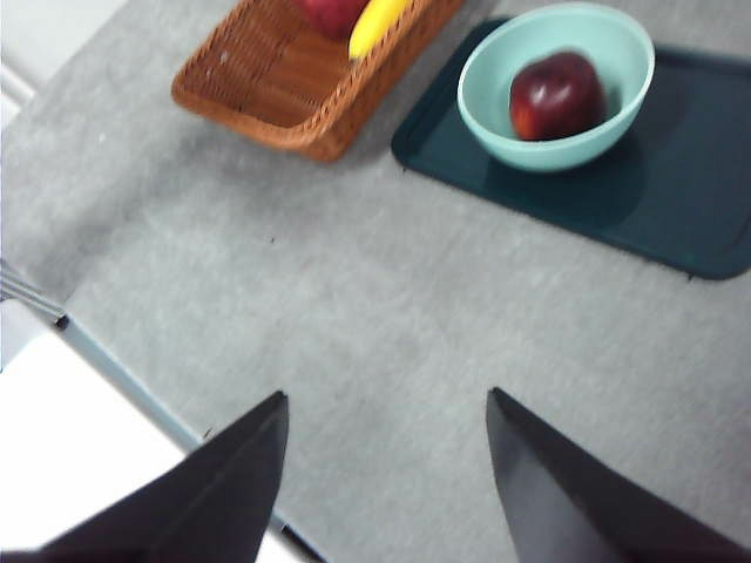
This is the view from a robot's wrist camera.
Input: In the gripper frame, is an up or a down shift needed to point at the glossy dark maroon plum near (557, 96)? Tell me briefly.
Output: It's up in the gripper's frame.
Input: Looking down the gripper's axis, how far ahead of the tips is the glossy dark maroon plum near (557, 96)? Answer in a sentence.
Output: The approach-axis offset between the TCP and the glossy dark maroon plum near (557, 96) is 252 mm.
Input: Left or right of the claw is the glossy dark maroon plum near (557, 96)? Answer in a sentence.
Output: Relative to the end effector, the glossy dark maroon plum near (557, 96) falls on the right.
